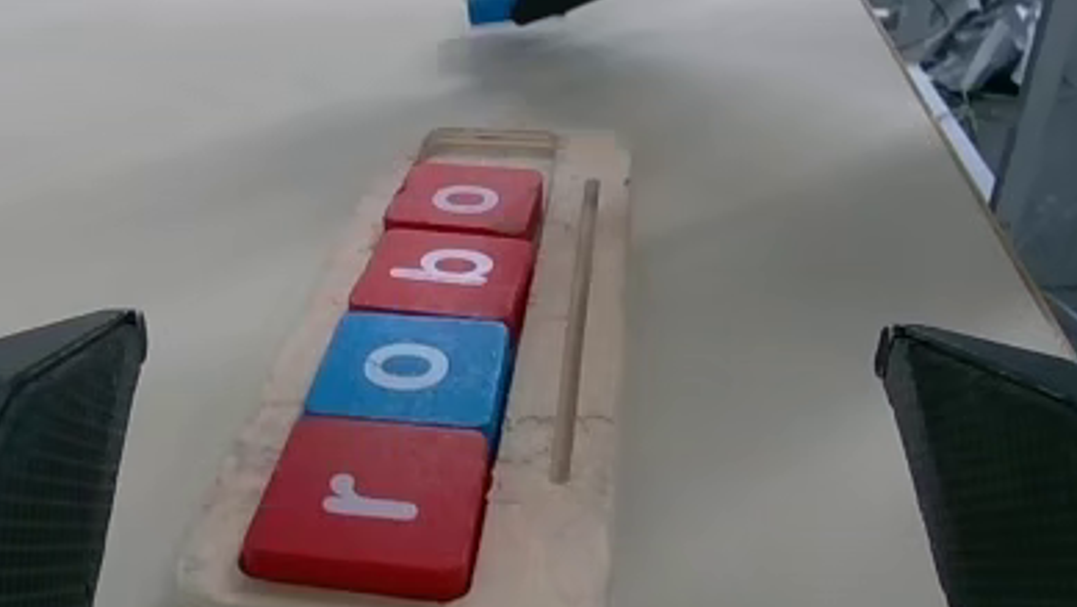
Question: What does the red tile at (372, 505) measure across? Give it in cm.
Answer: Close to 2.9 cm.

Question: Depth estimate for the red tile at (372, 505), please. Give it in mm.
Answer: That's 146 mm.

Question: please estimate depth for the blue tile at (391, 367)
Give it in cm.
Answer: Its depth is about 17.2 cm.

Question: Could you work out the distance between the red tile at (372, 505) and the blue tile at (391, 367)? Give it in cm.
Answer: Somewhere around 3.1 cm.

